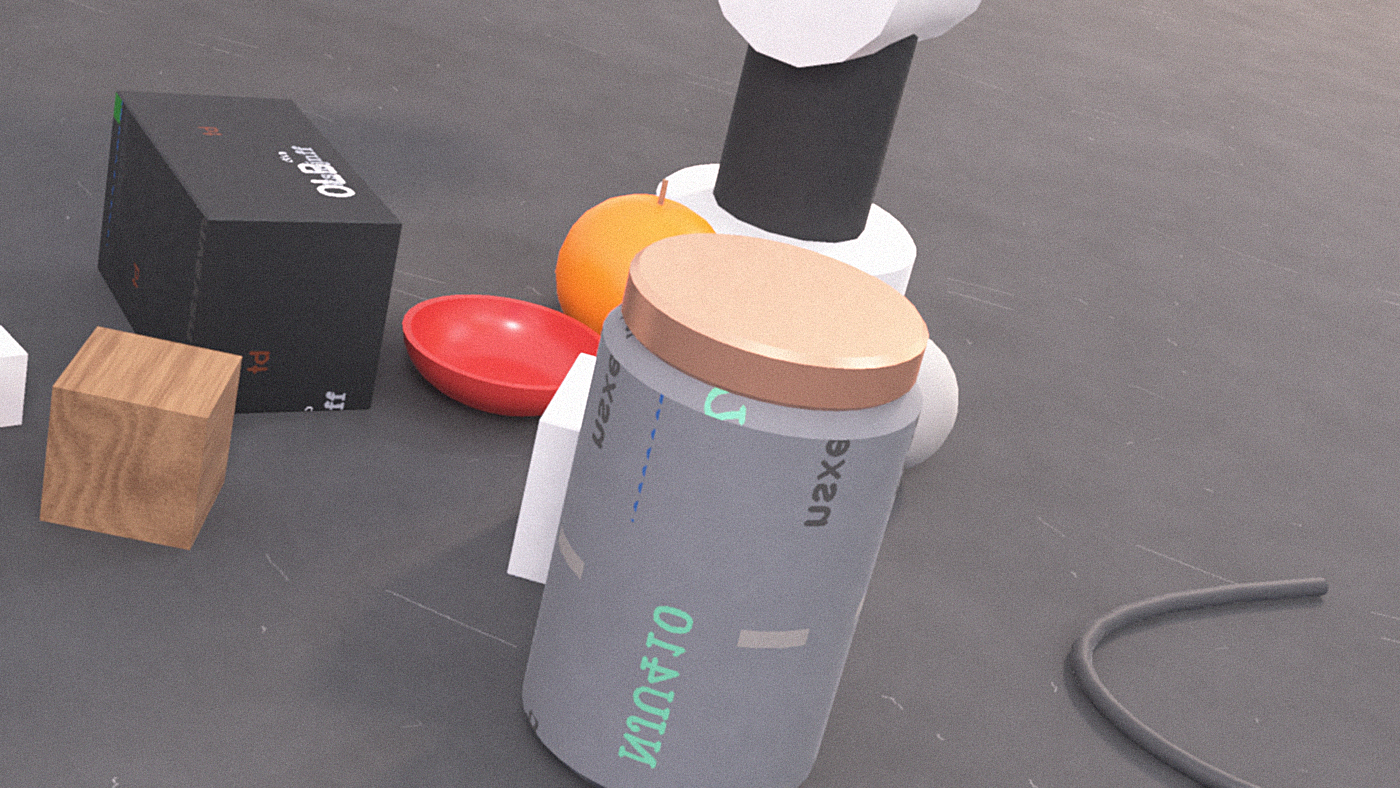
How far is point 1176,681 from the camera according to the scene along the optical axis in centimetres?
66.3

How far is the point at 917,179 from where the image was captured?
1.115m

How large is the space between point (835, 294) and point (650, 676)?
0.111 m

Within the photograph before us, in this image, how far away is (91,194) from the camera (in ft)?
2.722

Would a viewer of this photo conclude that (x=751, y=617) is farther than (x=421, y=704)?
No

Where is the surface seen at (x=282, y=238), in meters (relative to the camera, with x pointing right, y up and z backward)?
(-0.140, 0.052, -0.660)

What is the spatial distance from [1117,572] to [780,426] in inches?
11.23

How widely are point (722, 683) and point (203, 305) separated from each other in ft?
0.816

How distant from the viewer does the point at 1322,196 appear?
4.210 feet

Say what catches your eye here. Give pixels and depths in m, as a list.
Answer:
- box (249, 245): 0.656 m
- cube (139, 437): 0.584 m

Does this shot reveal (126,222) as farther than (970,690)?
Yes

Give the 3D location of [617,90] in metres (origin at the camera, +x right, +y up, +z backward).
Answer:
(-0.048, 0.176, -1.141)

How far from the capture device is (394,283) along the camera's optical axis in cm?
81.7

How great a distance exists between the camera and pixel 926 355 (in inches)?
28.85

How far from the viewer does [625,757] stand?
52.4 centimetres

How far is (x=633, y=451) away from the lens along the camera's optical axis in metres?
0.497

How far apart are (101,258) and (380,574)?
0.736 feet

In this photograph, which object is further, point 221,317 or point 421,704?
point 221,317
